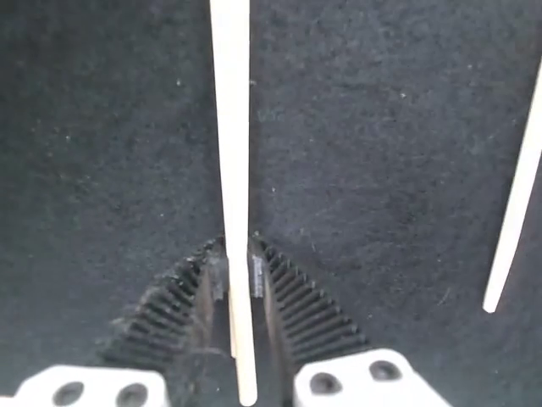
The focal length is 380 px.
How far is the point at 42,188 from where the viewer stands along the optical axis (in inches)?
4.53

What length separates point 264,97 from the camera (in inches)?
4.56

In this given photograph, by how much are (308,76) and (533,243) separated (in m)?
0.11

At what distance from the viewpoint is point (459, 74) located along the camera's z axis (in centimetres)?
12.2

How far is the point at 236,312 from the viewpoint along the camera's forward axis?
129 millimetres

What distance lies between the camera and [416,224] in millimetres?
136

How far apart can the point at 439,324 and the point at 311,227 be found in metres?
0.07

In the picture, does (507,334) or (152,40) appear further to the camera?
(507,334)

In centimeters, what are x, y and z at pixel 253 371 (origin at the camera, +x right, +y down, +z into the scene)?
(-0.5, 6.3, 14.0)

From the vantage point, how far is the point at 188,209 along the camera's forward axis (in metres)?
0.12

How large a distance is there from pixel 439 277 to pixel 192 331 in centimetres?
9.8

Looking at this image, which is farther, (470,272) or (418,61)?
(470,272)

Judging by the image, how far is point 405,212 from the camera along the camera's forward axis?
13.4cm

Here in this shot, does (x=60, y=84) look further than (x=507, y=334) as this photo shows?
No

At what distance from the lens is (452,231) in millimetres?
139

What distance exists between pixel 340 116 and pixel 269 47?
30mm

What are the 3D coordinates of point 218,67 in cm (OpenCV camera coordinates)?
(-1.4, -3.8, 11.1)
